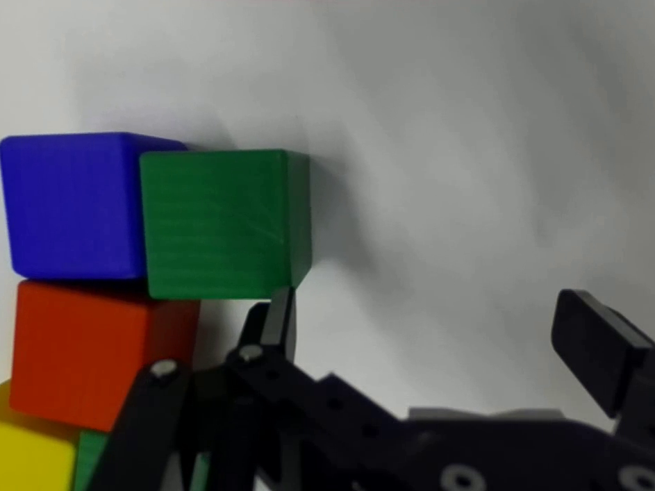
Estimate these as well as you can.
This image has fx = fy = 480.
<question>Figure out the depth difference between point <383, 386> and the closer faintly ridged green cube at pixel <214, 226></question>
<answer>5.5 centimeters.</answer>
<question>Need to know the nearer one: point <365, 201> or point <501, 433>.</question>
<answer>Point <501, 433>.</answer>
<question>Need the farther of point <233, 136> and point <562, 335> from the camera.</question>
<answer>Point <233, 136>.</answer>
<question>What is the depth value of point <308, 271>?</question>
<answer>21.0 centimeters.</answer>
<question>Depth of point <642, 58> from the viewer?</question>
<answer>18.2 centimeters.</answer>
